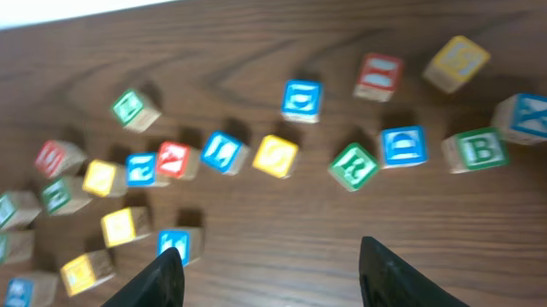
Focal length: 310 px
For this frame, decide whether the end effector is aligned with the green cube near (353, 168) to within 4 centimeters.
no
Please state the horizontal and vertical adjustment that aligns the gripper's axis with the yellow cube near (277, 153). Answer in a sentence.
The in-plane displacement from the gripper axis to the yellow cube near (277, 153) amounts to 12 millimeters to the right and 38 millimeters down.
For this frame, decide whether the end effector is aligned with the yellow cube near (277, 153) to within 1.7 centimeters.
no
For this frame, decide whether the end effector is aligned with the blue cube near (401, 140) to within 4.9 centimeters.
no
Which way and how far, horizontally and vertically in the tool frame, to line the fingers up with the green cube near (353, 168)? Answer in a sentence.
The in-plane displacement from the gripper axis to the green cube near (353, 168) amounts to 74 millimeters to the right and 43 millimeters down.
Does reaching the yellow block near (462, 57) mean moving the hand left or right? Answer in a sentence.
Horizontally, the yellow block near (462, 57) is offset from the gripper to the right.
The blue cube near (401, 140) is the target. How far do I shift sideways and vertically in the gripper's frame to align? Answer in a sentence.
The sideways and vertical offset from the gripper's axis to the blue cube near (401, 140) is 112 millimeters to the right and 20 millimeters down.
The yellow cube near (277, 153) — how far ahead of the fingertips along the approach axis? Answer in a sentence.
The axial distance from the jaws to the yellow cube near (277, 153) is 177 millimeters.
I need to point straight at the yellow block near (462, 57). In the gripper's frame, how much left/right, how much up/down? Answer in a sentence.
The alignment correction needed for the yellow block near (462, 57) in the gripper's own frame is 161 millimeters to the right and 42 millimeters up.
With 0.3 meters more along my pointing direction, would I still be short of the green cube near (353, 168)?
no
